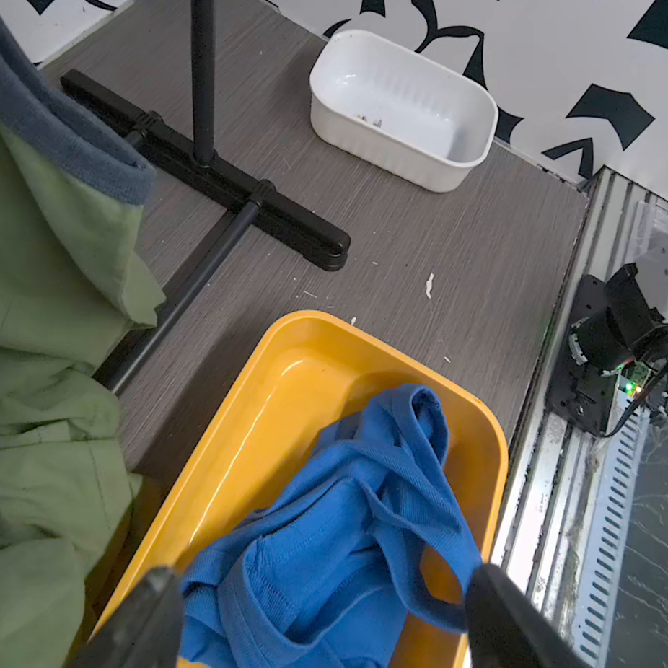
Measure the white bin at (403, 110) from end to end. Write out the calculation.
Physical size ~ 25.9 cm
Endpoints: (311, 69), (488, 153)
Size in pixels = sqrt((488 - 311)**2 + (153 - 69)**2) = 196 px
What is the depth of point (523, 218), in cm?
67.6
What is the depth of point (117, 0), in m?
0.684
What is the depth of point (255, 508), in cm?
44.1
